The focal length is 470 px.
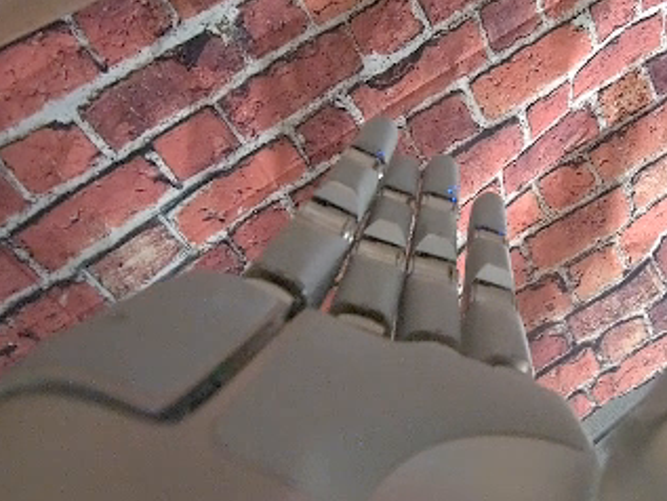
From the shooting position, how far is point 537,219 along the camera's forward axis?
70.6cm

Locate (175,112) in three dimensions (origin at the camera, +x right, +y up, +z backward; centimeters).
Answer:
(-18.4, 15.9, -66.2)

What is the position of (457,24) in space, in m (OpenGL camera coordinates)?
(0.161, 0.275, -0.590)

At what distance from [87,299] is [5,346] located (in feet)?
0.343

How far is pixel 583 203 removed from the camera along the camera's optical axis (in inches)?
26.39

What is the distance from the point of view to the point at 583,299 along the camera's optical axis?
68.8cm

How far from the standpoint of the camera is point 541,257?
27.88 inches

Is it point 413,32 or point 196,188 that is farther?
point 196,188

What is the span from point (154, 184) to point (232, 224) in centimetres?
10.0

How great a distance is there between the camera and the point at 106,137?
0.648 m

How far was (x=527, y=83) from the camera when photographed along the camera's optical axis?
0.596 metres

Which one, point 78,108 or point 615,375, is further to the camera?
point 615,375

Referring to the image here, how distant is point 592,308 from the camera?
690 mm

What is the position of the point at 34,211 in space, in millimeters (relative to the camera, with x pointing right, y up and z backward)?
(-329, 43, -669)

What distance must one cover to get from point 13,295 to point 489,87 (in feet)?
2.088

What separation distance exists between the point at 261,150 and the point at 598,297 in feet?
1.811

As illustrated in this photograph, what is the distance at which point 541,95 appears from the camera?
60.0cm

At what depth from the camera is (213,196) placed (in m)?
0.699

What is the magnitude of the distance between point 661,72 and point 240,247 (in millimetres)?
691

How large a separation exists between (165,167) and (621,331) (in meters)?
0.717

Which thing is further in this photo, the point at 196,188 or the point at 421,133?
the point at 196,188
